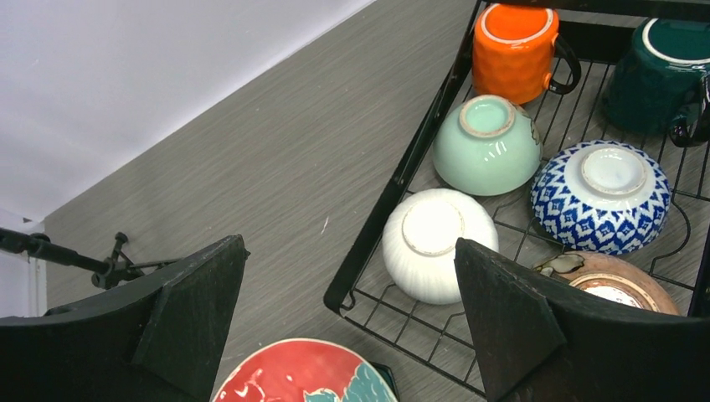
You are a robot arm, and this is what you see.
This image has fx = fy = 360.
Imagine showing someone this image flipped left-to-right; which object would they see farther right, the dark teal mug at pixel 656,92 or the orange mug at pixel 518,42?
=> The orange mug.
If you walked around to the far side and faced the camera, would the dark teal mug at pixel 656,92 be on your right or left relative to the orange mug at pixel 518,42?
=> Left.
